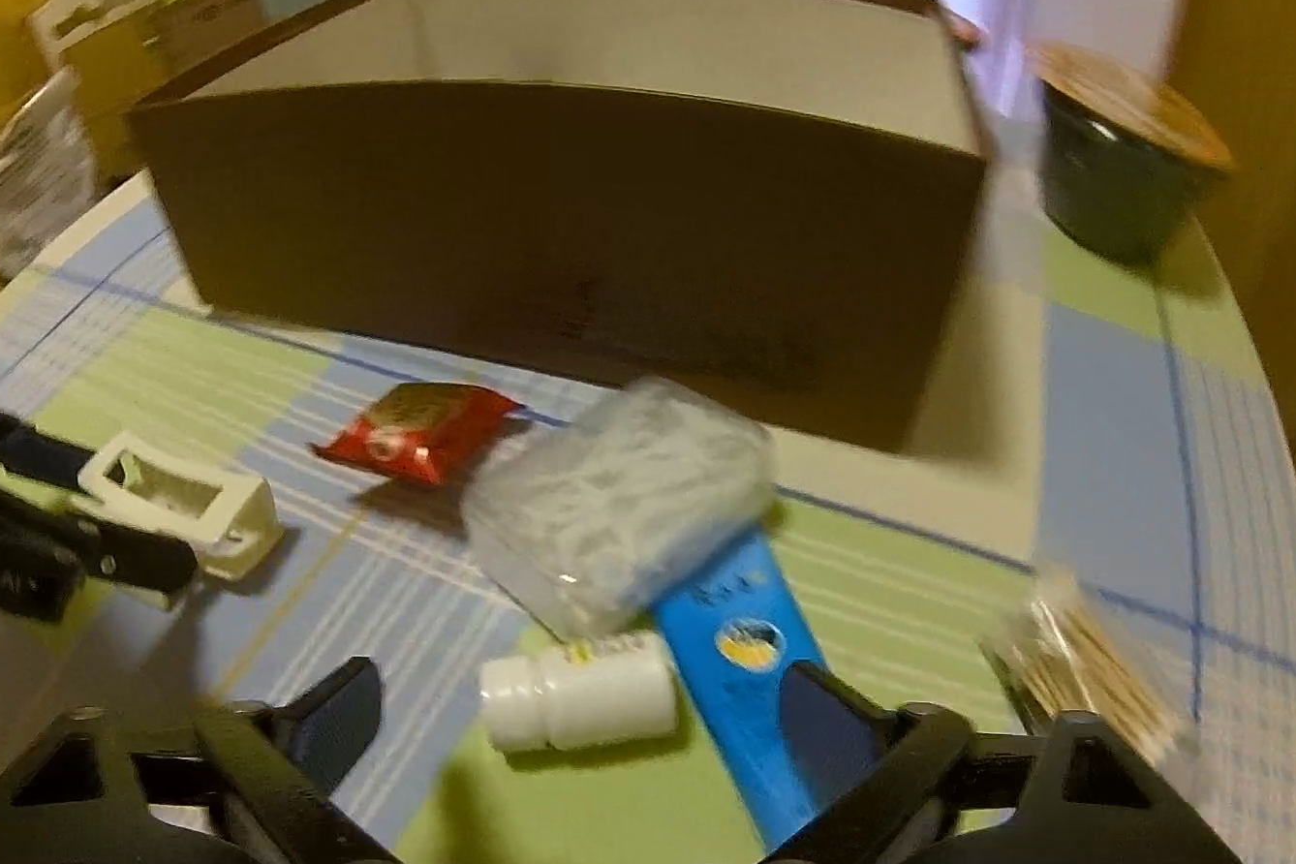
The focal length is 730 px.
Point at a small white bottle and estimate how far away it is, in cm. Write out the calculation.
Pixel: (581, 688)
Edges: (481, 712), (677, 681)
Apparent size = √((677 - 481)² + (712 - 681)²) = 198 px
Physical size ≈ 4.9 cm
Depth = focal length × physical size / apparent size = 730 × 4.9 / 198 = 18.1 cm
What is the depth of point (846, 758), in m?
0.103
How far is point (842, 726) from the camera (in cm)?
10.5
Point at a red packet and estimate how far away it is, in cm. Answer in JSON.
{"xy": [416, 431], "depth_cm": 22.5}
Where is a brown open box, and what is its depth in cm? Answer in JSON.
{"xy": [571, 232], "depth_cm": 22.2}
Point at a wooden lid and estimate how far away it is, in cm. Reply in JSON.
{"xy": [1127, 97], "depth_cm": 28.1}
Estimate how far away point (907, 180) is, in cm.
16.4
